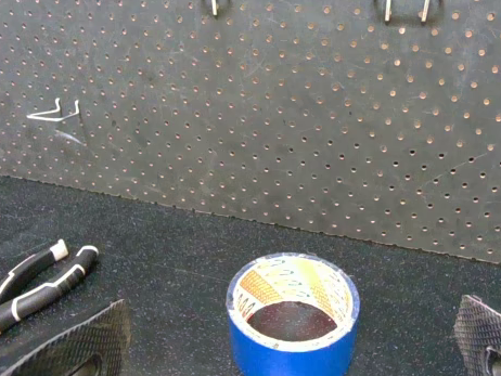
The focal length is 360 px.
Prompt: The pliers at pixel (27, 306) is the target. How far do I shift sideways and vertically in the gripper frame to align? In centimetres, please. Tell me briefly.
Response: Move the gripper 21.8 cm left and 14.1 cm down.

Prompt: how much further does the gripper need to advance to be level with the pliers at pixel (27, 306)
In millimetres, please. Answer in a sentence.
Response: The forward offset of the pliers at pixel (27, 306) from the gripper's fingertips along the gripper's axis is 130 mm.

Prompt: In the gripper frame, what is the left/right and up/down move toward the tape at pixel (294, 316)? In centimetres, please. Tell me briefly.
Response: Move the gripper 0.3 cm left and 15.2 cm down.

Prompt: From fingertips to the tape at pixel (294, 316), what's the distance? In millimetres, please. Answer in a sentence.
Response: The separation between the fingertips and the tape at pixel (294, 316) measures 202 mm.

